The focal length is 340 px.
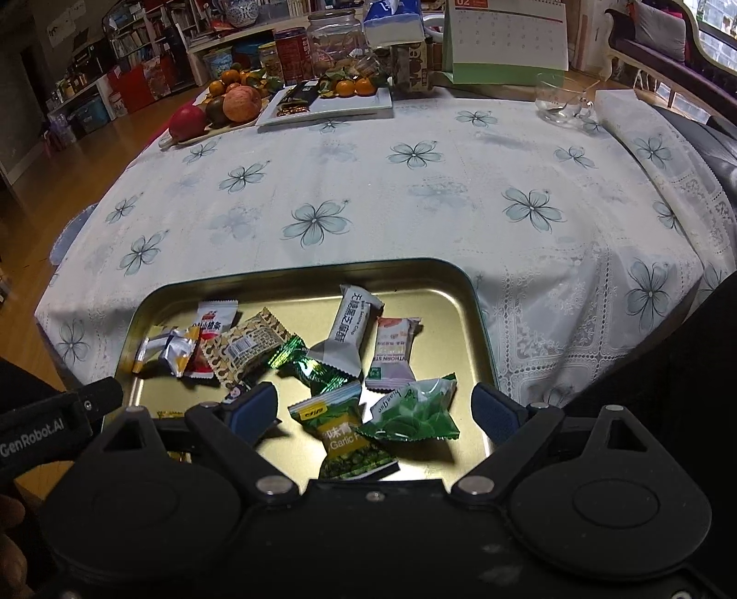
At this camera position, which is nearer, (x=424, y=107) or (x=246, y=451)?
(x=246, y=451)

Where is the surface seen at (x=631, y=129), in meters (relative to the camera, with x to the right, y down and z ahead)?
(0.445, -0.304, 0.421)

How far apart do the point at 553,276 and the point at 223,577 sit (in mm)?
339

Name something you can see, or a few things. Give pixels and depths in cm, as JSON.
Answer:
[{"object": "glossy gold metal tray", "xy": [479, 323], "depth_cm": 24.3}]

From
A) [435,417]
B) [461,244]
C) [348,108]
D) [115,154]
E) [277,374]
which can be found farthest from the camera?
[115,154]

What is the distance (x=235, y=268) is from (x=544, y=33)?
70.0 cm

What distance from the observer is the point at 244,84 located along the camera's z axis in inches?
25.41

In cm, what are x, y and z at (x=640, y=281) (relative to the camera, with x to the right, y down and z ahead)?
(27.3, -2.2, 28.1)

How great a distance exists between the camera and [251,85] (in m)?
0.624

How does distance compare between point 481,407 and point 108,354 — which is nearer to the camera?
point 481,407

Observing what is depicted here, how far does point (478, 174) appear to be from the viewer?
16.13 inches

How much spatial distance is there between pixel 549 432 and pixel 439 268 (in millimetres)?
219

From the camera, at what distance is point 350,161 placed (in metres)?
0.448

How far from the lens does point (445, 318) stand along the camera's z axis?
279mm

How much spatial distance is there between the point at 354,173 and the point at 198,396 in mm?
325

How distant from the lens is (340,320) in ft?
0.855

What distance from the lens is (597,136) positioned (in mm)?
476

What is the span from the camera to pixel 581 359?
0.972ft
